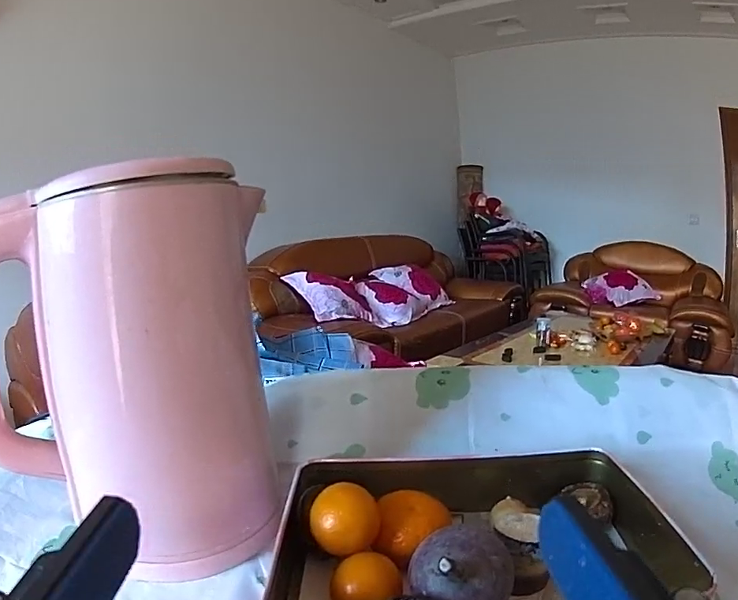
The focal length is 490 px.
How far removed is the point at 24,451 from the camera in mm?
224

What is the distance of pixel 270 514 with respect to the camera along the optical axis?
0.889ft

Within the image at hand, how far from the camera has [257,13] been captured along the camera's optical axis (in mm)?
2804

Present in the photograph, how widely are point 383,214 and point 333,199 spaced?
1.809 ft

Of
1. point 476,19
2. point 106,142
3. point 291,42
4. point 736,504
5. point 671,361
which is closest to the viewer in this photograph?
point 736,504

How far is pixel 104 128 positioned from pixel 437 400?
2.45 metres

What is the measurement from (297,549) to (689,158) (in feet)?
14.78

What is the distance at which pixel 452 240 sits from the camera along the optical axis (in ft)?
15.11

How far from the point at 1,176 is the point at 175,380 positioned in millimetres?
2276

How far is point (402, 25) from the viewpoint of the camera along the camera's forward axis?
3.87 metres

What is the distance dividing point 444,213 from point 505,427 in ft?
14.07

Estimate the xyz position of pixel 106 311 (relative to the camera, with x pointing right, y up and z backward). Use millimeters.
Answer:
(-125, -3, -208)

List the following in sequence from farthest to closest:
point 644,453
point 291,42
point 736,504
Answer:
point 291,42 → point 644,453 → point 736,504

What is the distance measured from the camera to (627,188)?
3.81 m

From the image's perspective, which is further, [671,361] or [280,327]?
[671,361]

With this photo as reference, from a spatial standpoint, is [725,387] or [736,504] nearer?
[736,504]

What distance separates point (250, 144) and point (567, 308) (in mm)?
2438

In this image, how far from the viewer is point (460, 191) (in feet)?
15.56

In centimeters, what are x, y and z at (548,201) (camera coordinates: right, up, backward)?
(168.6, 95.8, -428.3)

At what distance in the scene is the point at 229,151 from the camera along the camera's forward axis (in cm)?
274.5

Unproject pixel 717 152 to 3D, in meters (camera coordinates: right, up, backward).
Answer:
(3.006, 1.377, -3.246)

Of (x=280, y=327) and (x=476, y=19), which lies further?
(x=476, y=19)

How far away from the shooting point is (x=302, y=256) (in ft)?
9.36
